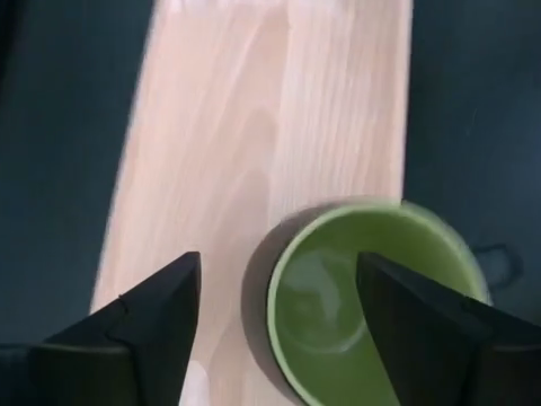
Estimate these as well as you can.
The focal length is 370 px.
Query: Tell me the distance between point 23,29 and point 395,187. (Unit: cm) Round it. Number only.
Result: 34
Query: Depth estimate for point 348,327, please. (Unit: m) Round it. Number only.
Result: 0.24
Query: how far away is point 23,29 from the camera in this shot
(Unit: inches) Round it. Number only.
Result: 12
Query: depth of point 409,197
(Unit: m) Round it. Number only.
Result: 0.31
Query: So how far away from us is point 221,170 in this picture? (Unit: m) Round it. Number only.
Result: 0.25
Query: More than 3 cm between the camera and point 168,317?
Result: yep
